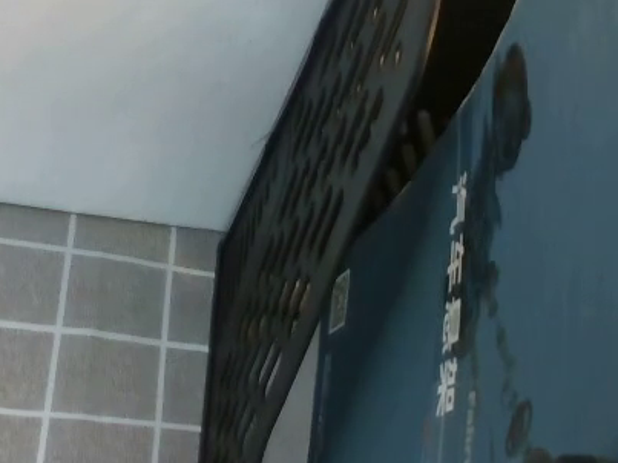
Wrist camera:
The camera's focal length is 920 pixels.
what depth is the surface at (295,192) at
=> 13.3 in
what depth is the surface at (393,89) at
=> 9.6 in
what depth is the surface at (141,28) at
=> 14.0 in
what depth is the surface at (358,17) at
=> 11.7 in
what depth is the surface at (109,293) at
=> 18.2 in
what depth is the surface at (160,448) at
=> 17.0 in
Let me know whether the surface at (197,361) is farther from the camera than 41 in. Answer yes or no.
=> no
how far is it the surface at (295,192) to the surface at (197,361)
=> 6.0 in
